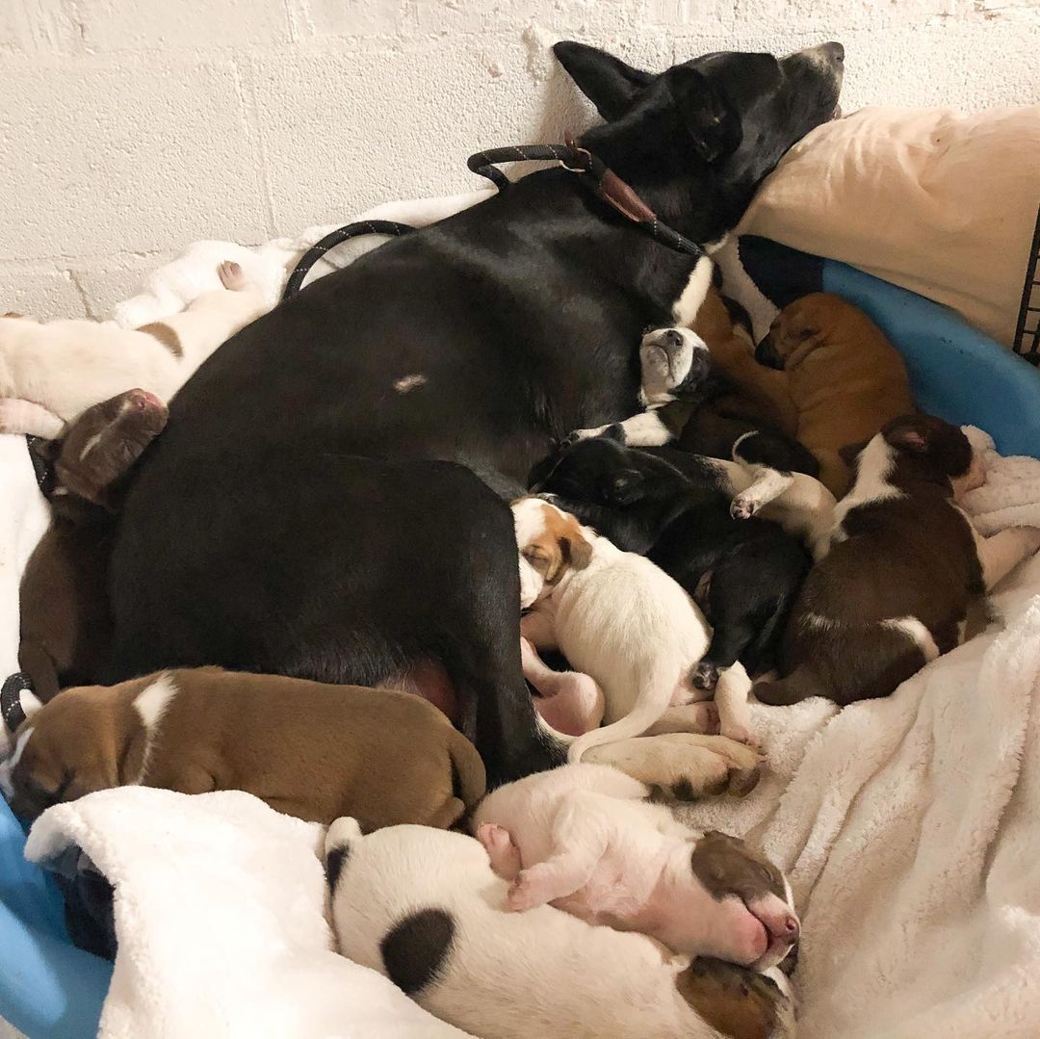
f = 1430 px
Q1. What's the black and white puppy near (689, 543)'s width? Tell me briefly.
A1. The black and white puppy near (689, 543): about 8.9 centimeters.

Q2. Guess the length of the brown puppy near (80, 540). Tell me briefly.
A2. around 24.3 centimeters

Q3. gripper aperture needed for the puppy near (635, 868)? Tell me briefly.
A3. 8.2 centimeters or so.

